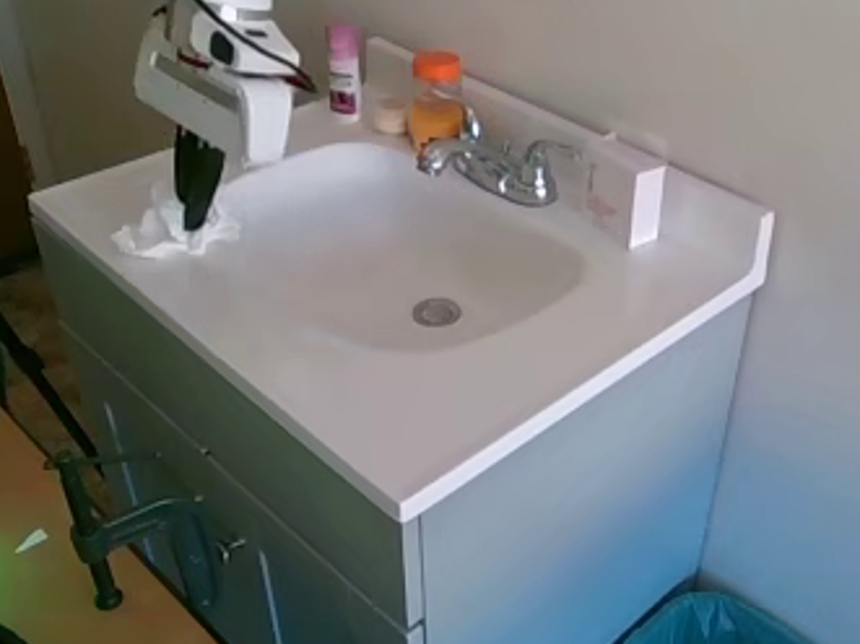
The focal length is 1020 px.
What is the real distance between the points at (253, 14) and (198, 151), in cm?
14.2
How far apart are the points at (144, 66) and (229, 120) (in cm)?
14.6
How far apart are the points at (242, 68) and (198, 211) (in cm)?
17.8
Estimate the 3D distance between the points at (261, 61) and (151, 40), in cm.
16.4
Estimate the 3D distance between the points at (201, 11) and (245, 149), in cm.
12.1
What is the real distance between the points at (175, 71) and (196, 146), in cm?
7.2
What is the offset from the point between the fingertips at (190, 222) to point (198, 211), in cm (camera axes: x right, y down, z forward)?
1.2, -0.9, -1.4
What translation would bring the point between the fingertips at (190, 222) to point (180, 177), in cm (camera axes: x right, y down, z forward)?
-0.4, -4.1, -1.8
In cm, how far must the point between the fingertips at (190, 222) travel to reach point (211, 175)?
5.9
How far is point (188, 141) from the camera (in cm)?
95.8
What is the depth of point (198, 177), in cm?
95.5
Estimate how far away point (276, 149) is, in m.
0.904
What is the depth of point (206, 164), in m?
0.951
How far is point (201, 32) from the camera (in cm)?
87.5
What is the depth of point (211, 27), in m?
0.870
